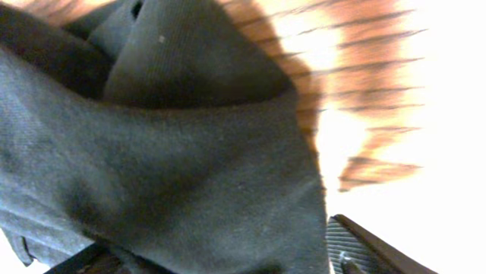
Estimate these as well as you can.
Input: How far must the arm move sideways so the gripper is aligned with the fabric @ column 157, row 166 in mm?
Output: left: 29 mm
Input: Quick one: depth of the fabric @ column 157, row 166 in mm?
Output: 85 mm
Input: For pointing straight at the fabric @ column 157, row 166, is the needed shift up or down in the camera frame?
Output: up
